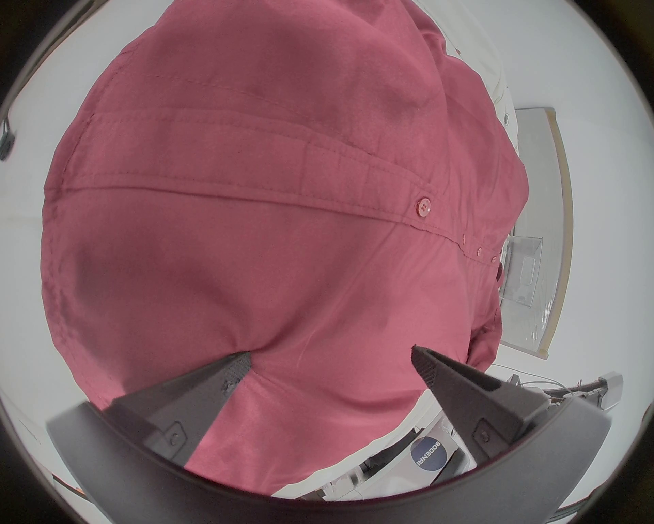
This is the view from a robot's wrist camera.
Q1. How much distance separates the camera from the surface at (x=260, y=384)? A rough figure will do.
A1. 9 cm

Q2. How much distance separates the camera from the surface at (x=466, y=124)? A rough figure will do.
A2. 11 cm

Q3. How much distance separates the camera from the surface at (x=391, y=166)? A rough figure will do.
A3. 8 cm

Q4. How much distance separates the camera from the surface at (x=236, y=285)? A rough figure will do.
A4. 6 cm

